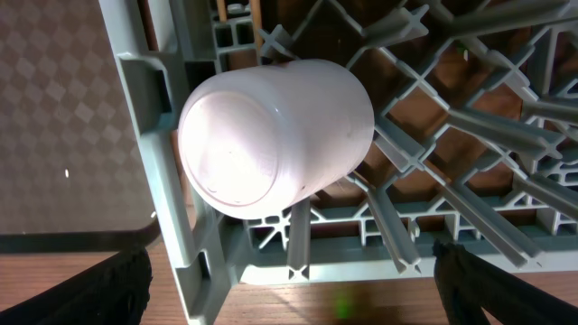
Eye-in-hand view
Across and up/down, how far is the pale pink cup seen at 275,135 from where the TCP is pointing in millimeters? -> Move the gripper 3 millimeters left and 38 millimeters up.
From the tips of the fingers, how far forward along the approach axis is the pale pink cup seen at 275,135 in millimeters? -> The pale pink cup seen at 275,135 is 21 millimeters ahead.
